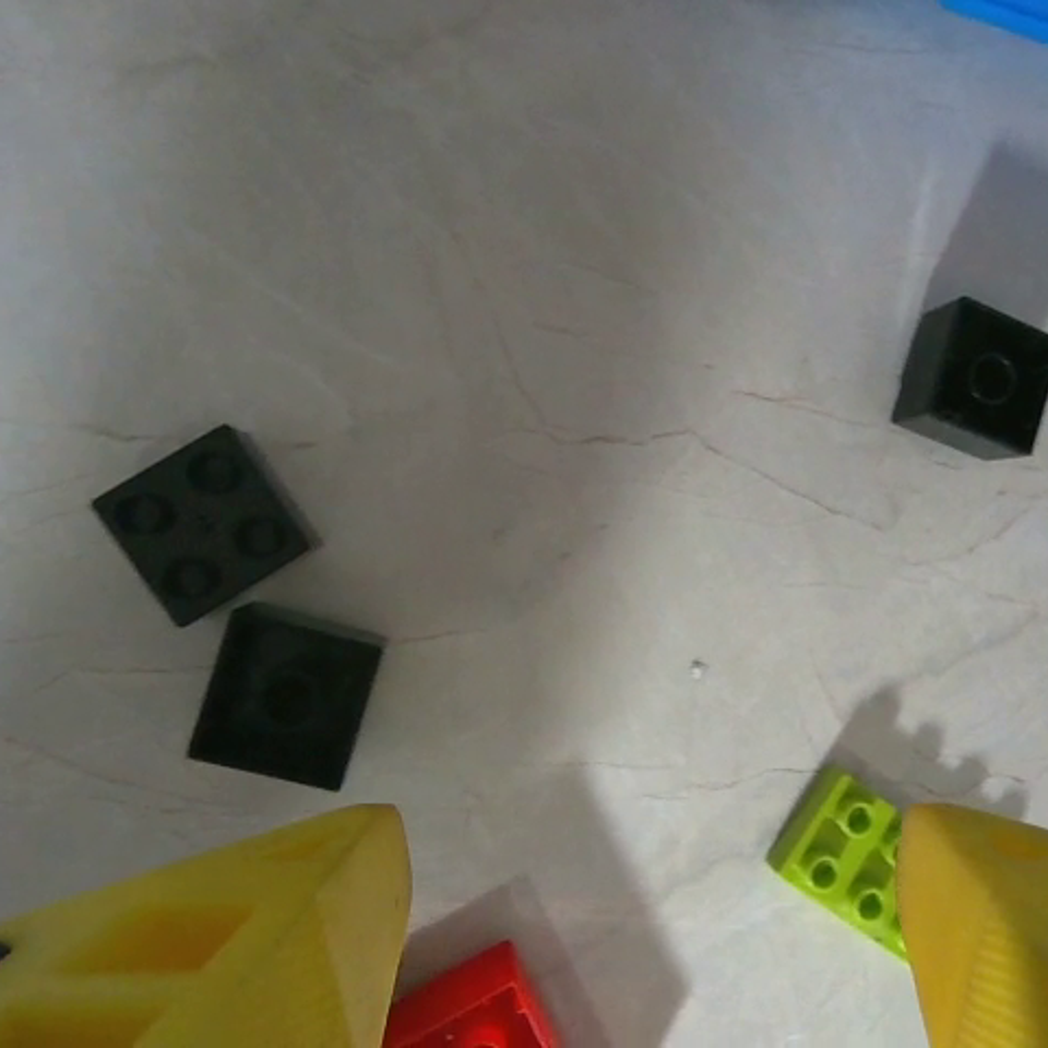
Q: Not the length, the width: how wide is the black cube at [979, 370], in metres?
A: 0.036m
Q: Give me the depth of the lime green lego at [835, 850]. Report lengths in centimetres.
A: 21.8cm
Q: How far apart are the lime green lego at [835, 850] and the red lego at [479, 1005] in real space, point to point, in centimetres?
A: 9.4cm
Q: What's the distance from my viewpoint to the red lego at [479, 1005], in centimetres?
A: 19.6cm
